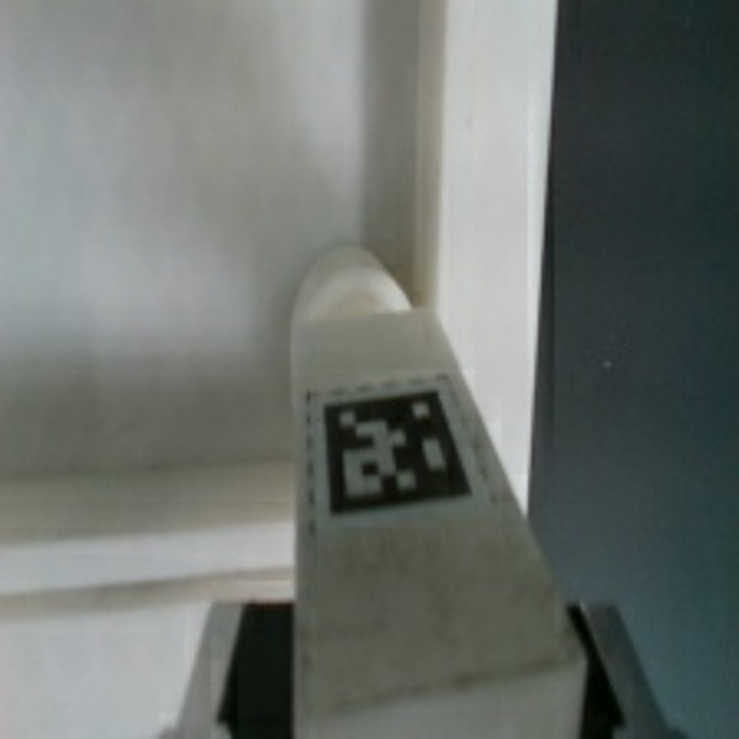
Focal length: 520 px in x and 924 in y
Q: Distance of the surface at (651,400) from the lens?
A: About 17.8 centimeters.
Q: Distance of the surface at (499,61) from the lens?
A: About 12.3 centimeters.
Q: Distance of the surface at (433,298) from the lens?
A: About 13.2 centimeters.
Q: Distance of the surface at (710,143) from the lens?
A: About 17.0 centimeters.
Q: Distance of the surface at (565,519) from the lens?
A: About 17.7 centimeters.
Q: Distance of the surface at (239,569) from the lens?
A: About 13.0 centimeters.
